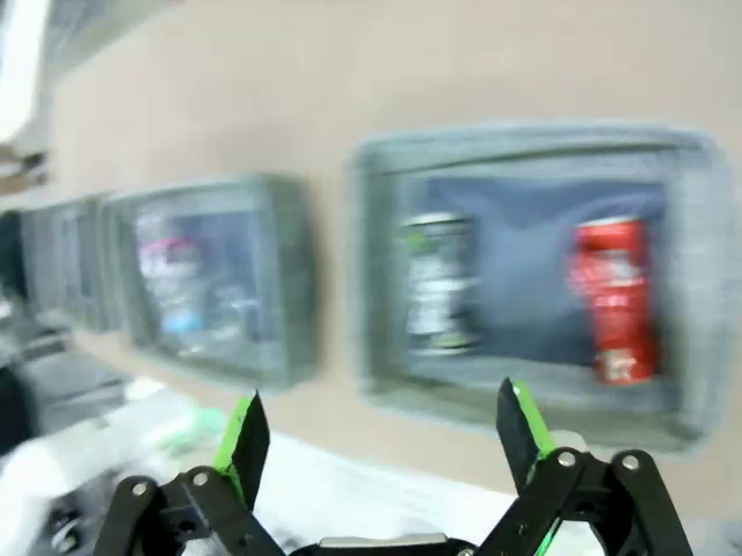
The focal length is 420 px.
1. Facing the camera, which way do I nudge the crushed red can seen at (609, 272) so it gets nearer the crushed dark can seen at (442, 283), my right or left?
right
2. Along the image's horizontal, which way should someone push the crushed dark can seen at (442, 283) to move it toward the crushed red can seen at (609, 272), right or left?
right
